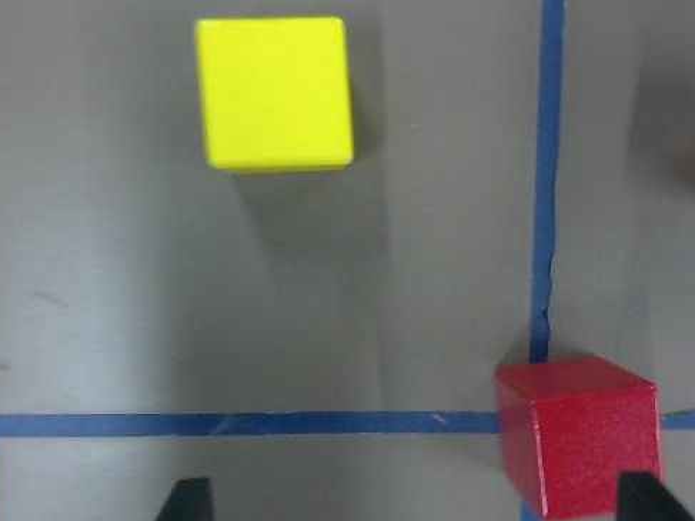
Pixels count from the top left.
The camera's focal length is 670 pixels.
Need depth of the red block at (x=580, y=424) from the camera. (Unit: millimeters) That's 250mm.
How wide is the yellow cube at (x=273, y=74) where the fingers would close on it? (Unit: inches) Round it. Probably around 2in.
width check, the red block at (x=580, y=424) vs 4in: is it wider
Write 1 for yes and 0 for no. 0
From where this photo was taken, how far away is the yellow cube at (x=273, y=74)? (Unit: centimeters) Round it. It's 23cm away.
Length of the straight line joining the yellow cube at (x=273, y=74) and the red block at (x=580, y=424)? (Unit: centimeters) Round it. Somewhere around 17cm.
